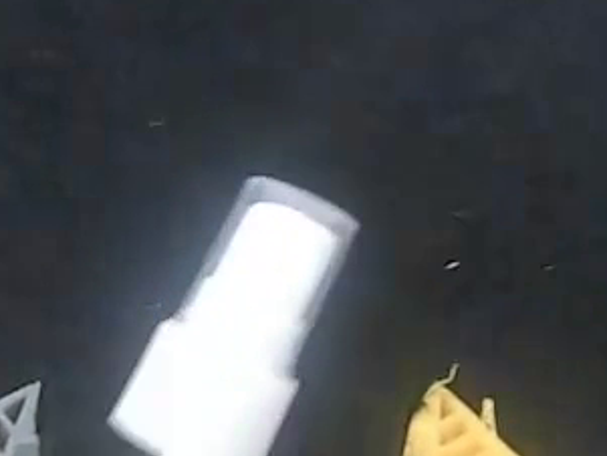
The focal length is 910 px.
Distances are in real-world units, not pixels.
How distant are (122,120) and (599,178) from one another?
0.082 metres

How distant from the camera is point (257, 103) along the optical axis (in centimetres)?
16.4

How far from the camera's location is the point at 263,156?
16.4cm

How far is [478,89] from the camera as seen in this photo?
16.6 centimetres

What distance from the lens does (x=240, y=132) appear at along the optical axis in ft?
0.537

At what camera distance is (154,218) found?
161mm

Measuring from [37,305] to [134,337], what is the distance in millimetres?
18

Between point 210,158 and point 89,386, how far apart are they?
0.046 metres

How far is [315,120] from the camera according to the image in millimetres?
165

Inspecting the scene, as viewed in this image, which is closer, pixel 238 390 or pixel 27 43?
pixel 238 390

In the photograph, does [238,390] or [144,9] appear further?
[144,9]

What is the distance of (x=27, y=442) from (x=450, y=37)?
0.100 meters

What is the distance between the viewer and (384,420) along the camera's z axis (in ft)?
0.532

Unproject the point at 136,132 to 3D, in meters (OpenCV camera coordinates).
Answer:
(-0.029, -0.017, 0.161)

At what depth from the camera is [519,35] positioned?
0.548ft

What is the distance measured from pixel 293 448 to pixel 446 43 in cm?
7.5

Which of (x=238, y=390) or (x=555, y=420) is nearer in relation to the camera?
(x=238, y=390)

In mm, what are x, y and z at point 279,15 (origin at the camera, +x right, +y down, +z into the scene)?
(-4, -37, 166)

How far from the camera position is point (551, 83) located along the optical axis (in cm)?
16.7

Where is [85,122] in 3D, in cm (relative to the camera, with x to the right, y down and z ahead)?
(-3.8, -1.9, 16.0)

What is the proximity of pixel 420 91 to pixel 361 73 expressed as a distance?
0.010m
